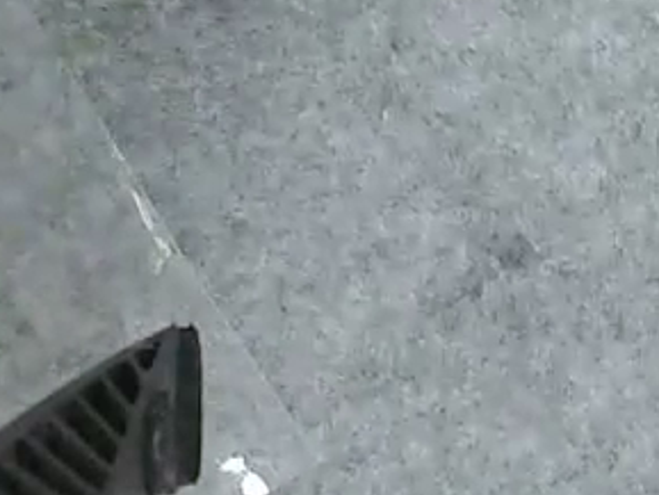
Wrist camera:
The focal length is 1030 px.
Query: Tell me how far into the scene the point at (525, 76) sits, measured from the camera. Give it in centimeters. Digits only.
Result: 35.4
Query: Tell me how far into the scene the point at (534, 443) sits, measured from the camera. Give it in centimeters. Digits only.
Result: 34.9
Query: Tell me how far into the scene the point at (359, 338) sits, measured from the camera. Give it in centimeters. Digits only.
Result: 33.2
Query: Tell me how far into the scene the point at (350, 281) sits, measured from the camera. Give it in centimeters. Digits only.
Result: 33.2
Query: Tell me how far into the scene the point at (1, 128) sits, measured from the camera. Give it in centimeters. Digits only.
Result: 30.1
